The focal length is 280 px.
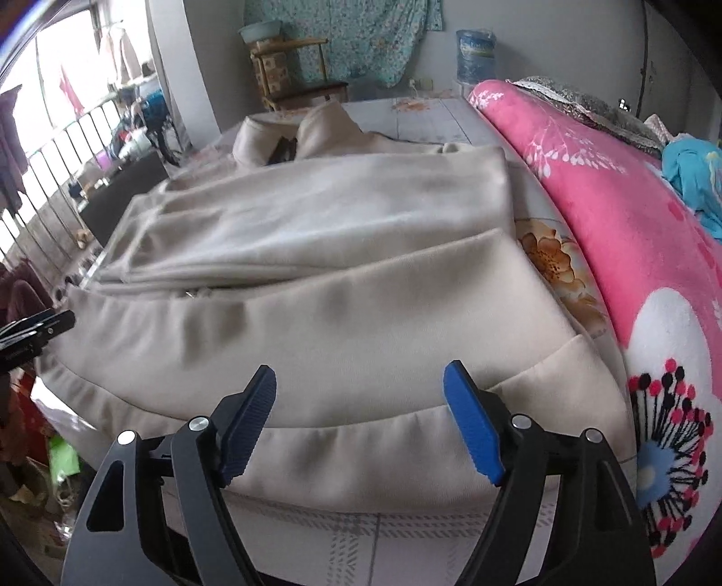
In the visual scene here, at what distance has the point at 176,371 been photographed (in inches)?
5.68

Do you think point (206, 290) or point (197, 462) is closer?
point (197, 462)

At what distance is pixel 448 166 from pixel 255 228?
0.629ft

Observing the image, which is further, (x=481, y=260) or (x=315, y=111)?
(x=315, y=111)

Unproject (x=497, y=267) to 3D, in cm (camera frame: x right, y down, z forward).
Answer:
(8.4, -1.9, 15.1)

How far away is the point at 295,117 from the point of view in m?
0.520

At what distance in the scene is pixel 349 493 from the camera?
0.101 m

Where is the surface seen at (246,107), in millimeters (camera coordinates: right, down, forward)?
(-769, -1336, 1496)

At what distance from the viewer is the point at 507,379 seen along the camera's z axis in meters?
0.116

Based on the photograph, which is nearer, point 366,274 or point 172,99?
point 366,274

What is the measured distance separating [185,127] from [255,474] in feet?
6.844

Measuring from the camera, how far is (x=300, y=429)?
122 millimetres

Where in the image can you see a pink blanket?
(632, 217)

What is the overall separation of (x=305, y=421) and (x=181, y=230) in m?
0.237

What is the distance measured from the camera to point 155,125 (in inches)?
51.51

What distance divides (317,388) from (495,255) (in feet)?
0.424

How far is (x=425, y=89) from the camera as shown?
58.00 inches

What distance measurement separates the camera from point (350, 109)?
502 millimetres
